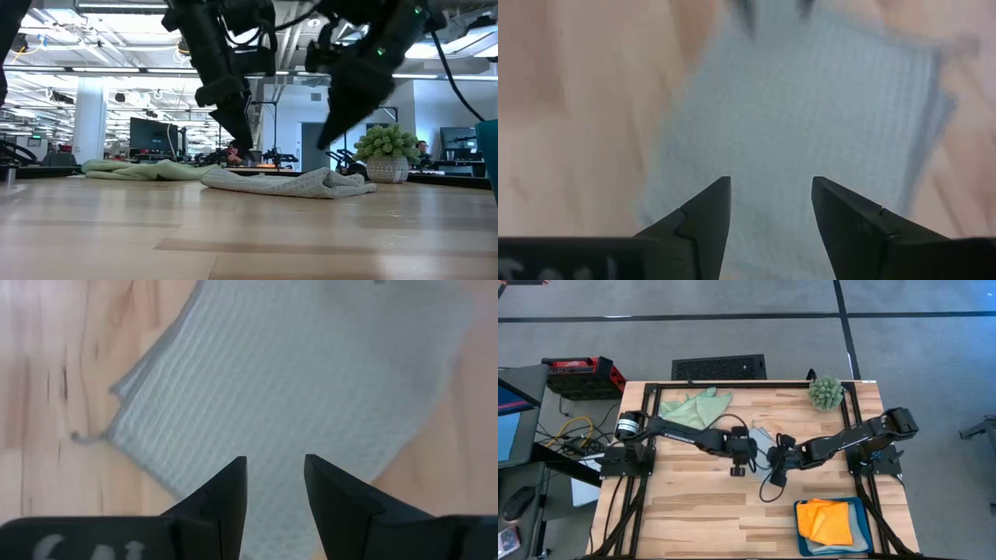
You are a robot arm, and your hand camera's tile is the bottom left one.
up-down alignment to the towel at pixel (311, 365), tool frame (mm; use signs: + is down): -33
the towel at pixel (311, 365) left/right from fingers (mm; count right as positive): 30
